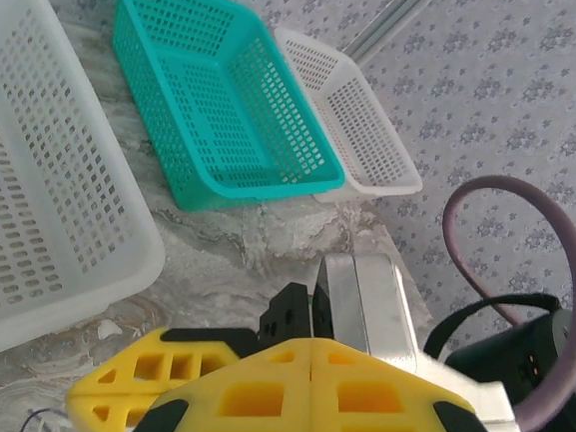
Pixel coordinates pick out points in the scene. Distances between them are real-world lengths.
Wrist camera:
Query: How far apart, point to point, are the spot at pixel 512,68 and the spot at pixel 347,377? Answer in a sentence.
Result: The 3D distance between the spot at pixel 512,68 and the spot at pixel 347,377 comes to 31.3 inches.
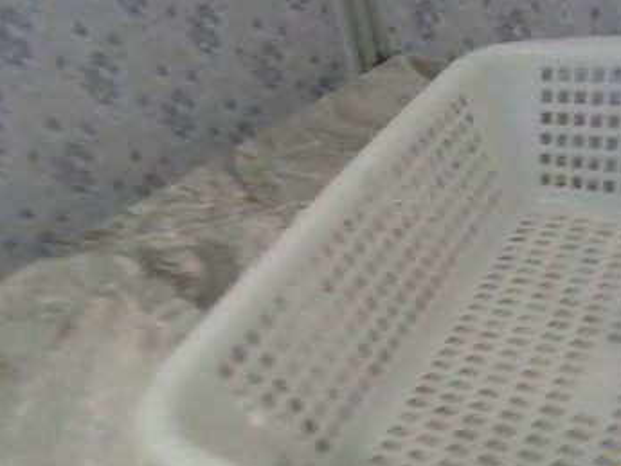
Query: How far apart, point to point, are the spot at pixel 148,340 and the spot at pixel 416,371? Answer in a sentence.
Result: The 3D distance between the spot at pixel 148,340 and the spot at pixel 416,371 comes to 7.5 inches.
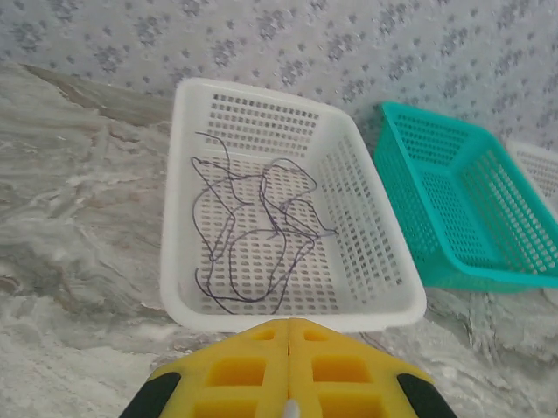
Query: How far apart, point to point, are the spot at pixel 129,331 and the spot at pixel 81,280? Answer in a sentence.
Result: The 3D distance between the spot at pixel 129,331 and the spot at pixel 81,280 comes to 3.0 inches.
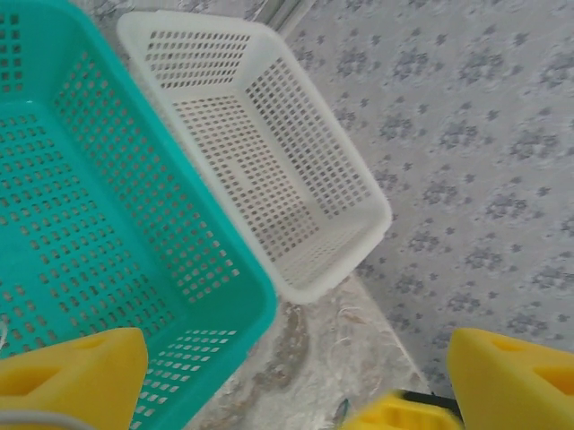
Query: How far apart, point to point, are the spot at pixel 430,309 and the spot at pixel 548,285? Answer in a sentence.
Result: The 3D distance between the spot at pixel 430,309 and the spot at pixel 548,285 comes to 6.9 inches.
